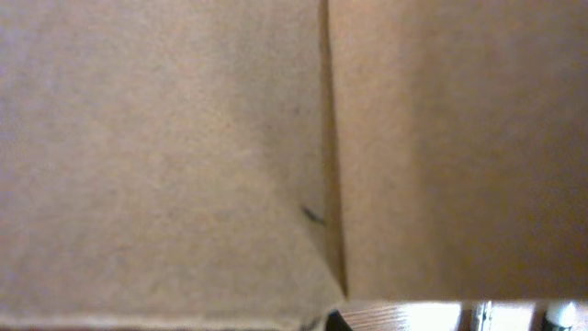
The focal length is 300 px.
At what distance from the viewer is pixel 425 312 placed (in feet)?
0.61
